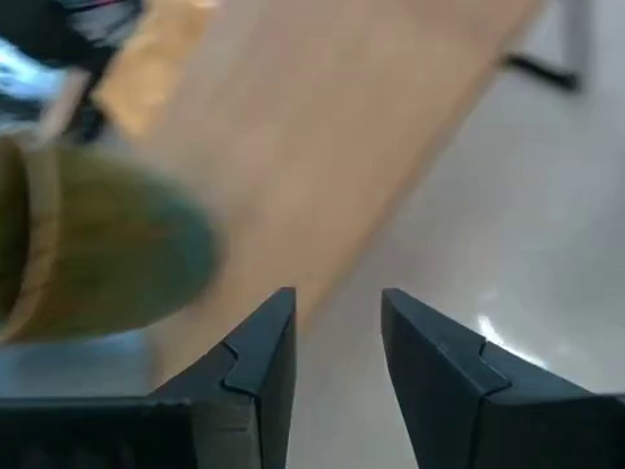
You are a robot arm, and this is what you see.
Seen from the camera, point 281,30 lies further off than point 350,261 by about 3.7 centimetres.
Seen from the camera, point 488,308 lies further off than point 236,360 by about 24.5 centimetres.
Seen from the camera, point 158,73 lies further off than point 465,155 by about 18.4 centimetres.
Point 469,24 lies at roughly 19.0 centimetres from the camera.
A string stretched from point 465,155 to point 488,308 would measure 11.9 centimetres.
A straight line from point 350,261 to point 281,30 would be 14.6 centimetres long.
